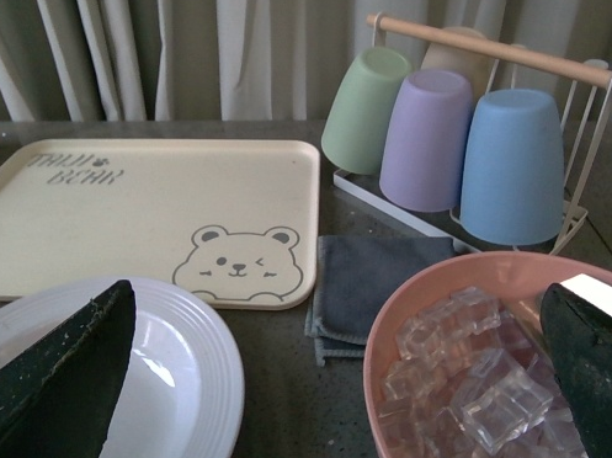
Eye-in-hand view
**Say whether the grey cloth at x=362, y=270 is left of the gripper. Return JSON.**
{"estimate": false}

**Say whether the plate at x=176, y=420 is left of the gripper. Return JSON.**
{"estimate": true}

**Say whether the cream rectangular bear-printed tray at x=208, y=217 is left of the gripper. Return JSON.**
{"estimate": true}

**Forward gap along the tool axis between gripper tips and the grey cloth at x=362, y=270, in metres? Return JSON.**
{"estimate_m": 0.249}

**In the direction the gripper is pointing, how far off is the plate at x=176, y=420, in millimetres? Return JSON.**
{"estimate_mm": 120}

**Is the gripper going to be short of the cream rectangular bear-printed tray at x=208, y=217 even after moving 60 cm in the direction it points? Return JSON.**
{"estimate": false}

